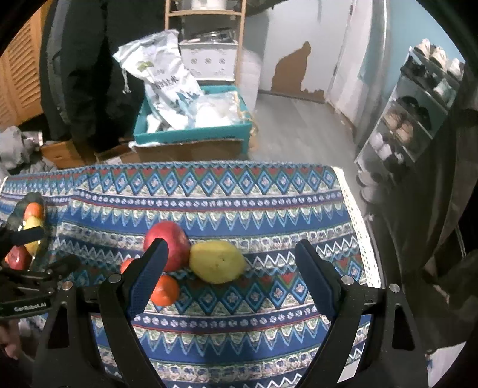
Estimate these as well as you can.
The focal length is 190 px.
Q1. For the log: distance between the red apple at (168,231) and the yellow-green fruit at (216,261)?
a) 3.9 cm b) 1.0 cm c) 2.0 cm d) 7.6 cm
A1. d

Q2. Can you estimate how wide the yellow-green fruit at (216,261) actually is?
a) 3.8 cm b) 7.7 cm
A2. b

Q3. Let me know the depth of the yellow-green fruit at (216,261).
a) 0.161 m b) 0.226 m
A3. b

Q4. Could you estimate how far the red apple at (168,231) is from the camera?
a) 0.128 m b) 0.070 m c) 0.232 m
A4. c

